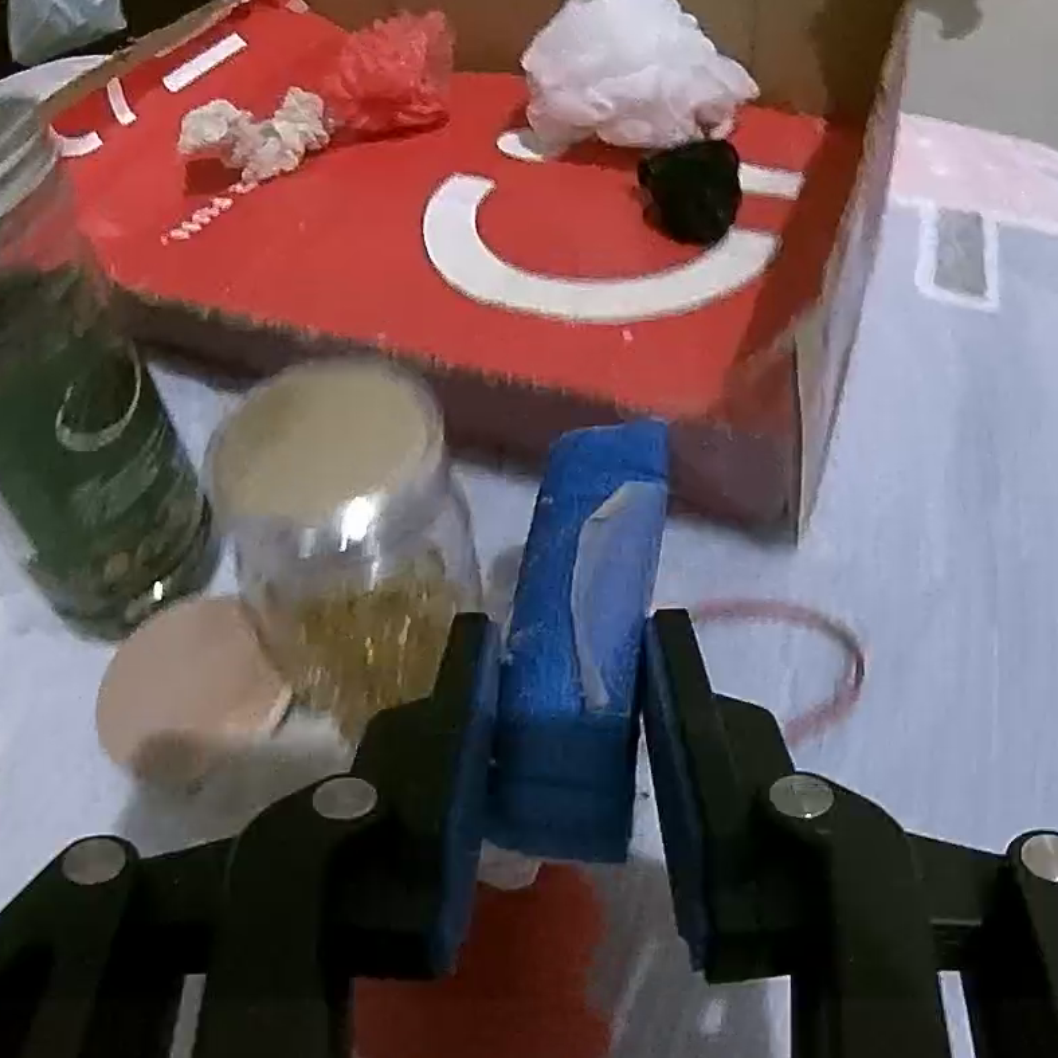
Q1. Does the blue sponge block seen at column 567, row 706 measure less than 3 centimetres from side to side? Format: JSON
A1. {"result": true}

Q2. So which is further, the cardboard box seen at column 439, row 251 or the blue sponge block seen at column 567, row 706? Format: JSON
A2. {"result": "cardboard box"}

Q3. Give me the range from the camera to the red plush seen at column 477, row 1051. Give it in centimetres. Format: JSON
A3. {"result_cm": 10.8}

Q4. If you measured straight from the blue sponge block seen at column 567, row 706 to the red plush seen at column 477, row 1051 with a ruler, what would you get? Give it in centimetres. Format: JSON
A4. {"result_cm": 6.8}

